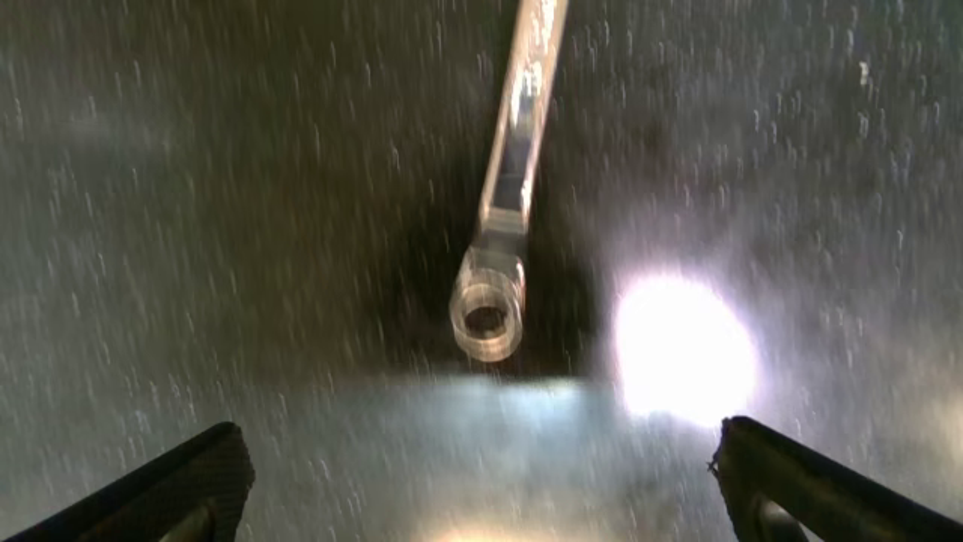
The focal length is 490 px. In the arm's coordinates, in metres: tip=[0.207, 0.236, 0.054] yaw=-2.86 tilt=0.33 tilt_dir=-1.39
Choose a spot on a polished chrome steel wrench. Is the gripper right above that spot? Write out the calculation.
Polished chrome steel wrench: at (486, 307)
Going straight down, the gripper lands at: (478, 356)
Offset right in the picture ≈ 0.003 m
Offset up in the picture ≈ 0.016 m
Picture right, in the arm's axes = (cos(yaw), sin(yaw)) = (cos(-2.86), sin(-2.86)) = (-0.961, -0.278)
Picture up, in the arm's axes = (-sin(yaw), cos(yaw)) = (0.278, -0.961)
Move = offset right × picture right + offset up × picture up = 0.003 × (-0.961, -0.278) + 0.016 × (0.278, -0.961) = (0.002, -0.016) m
Goal = tip + move = (0.207, 0.236) + (0.002, -0.016) = (0.209, 0.220) m
Distance to move = √(0.002² + (-0.016)²) = 0.016 m
Lined up (within 0.02 m)? 0.016 < 0.02, so yes
